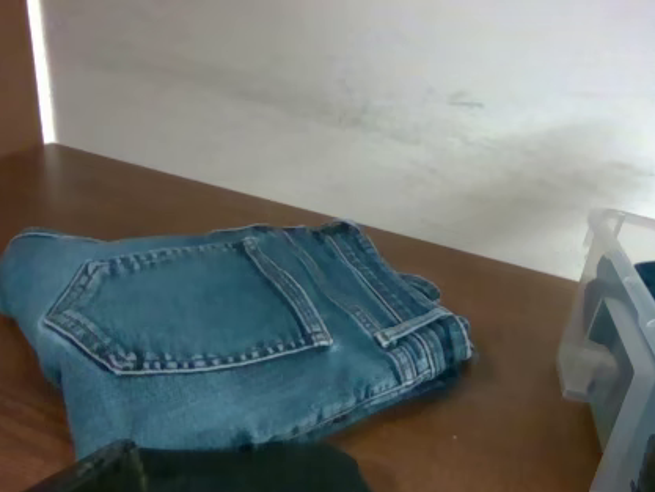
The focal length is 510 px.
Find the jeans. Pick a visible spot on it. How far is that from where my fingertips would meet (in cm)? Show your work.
Where the fingertips would meet: pixel (393, 464), depth ≈ 9.5 cm
Jeans: pixel (226, 338), depth ≈ 31.0 cm
Forward = object depth - fingertip depth = 31.0 - 9.5 = 21.5 cm
Right of the fingertips ≈ -10.3 cm
Down from the fingertips ≈ -0.1 cm
Total distance = sqrt(forward^2 + right^2 + down^2) = sqrt(21.5^2 + (-10.3)^2 + (-0.1)^2) = 23.8 cm
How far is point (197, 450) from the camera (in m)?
0.256
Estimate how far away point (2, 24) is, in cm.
57.1
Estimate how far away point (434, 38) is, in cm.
53.8
